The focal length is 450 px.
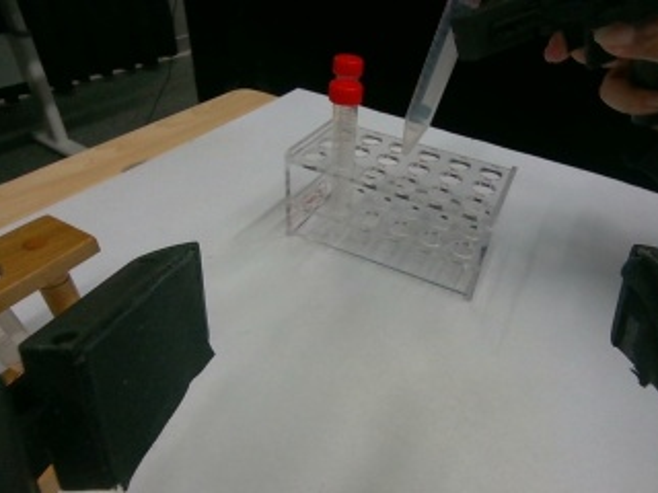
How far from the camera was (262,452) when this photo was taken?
0.749ft

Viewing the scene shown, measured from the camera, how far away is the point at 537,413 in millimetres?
245

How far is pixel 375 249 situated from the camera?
13.96 inches

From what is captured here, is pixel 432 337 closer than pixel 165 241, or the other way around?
pixel 432 337

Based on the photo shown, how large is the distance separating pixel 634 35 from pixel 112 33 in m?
2.436

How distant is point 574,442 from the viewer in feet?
0.759

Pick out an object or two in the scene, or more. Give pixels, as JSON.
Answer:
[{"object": "clear rack", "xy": [399, 210]}]

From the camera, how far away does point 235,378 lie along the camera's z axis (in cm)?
26.1

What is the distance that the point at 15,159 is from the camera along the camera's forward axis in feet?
5.277

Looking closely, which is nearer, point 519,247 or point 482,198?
point 482,198

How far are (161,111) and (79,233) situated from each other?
1952mm

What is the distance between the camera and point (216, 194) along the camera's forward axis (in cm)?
41.1

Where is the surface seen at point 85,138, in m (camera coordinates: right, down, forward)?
(-0.920, -0.411, 1.775)

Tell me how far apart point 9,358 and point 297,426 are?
140 millimetres

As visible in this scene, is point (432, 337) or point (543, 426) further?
point (432, 337)

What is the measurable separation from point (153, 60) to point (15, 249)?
250.1 cm

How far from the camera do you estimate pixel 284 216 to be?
15.27 inches

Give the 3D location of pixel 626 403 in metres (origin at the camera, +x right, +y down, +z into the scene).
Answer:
(0.177, 0.094, 0.249)
